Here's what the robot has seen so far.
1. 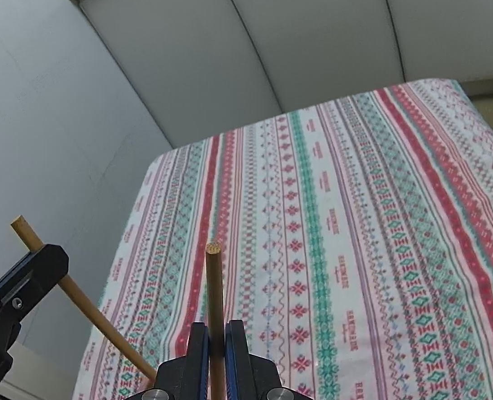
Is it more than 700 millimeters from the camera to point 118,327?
Nope.
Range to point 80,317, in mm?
473 millimeters.
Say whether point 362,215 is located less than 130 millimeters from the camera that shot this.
Nope.
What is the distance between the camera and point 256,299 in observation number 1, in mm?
285 millimeters.
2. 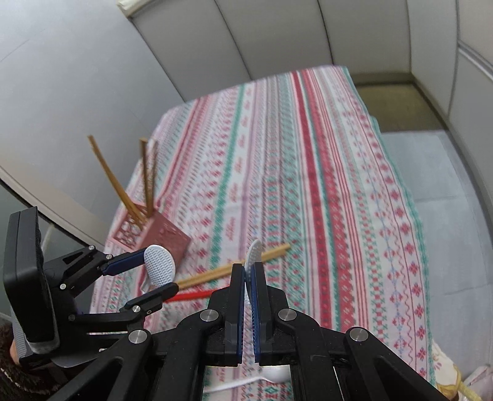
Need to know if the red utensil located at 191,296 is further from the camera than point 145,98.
Nope.
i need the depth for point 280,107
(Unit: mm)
456 millimeters.
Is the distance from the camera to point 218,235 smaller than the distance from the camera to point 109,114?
Yep.
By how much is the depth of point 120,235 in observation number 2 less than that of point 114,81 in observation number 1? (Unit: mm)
483 millimeters.
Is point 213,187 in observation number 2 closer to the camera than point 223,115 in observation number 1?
Yep.
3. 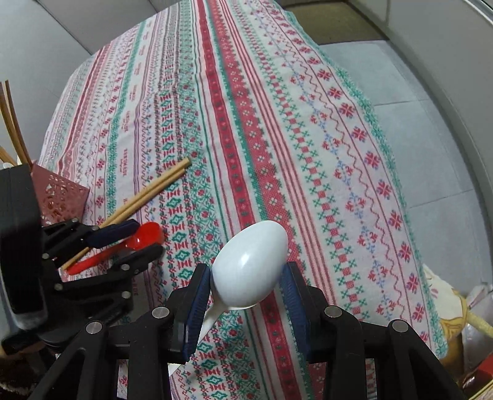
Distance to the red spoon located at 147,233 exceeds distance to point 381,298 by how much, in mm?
58 millimeters.
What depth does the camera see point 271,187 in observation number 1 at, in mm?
398 millimeters.
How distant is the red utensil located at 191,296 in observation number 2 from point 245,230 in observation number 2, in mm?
135 millimeters.
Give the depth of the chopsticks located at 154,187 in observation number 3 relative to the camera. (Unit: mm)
203 millimeters.
